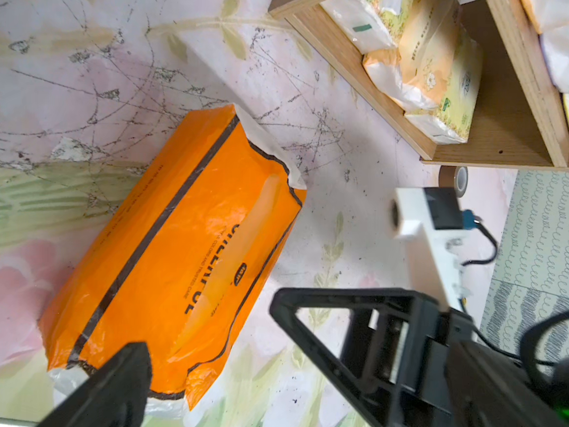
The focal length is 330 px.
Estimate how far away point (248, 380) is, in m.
0.304
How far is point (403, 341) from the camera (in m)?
0.176
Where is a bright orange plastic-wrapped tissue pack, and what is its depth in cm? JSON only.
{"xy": [165, 283], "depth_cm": 17.1}
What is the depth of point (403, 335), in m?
0.179
